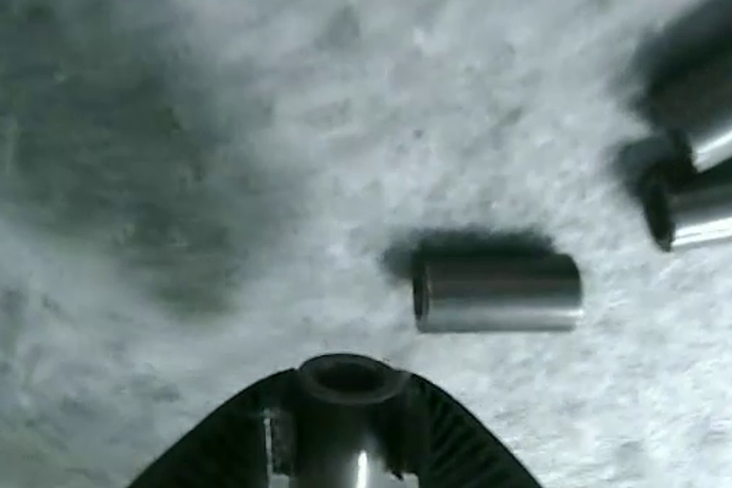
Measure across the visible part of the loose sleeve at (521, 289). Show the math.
Actual size ~ 3.5 cm
Edges: (413, 291), (582, 288)
Size in the image = sqrt((582 - 413)**2 + (291 - 288)**2) = 169 px
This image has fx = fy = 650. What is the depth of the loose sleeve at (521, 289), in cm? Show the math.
Depth = focal length * actual size / size in the image = 650 * 3.5 / 169 = 13.5 cm
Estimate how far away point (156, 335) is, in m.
0.149
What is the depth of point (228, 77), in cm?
11.0
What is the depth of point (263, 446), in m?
0.105
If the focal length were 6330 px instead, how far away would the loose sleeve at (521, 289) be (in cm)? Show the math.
Depth = focal length * actual size / size in the image = 6330 * 3.5 / 169 = 131.1 cm
